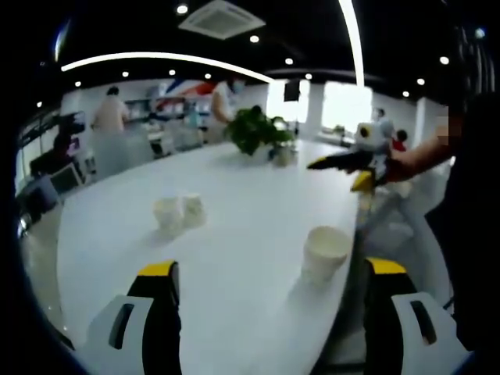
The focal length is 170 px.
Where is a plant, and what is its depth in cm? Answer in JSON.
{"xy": [252, 129], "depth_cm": 77.2}
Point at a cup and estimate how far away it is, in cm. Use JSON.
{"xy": [329, 246], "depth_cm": 23.2}
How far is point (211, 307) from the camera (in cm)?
21.3
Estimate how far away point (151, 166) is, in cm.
83.2
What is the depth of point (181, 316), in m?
0.185
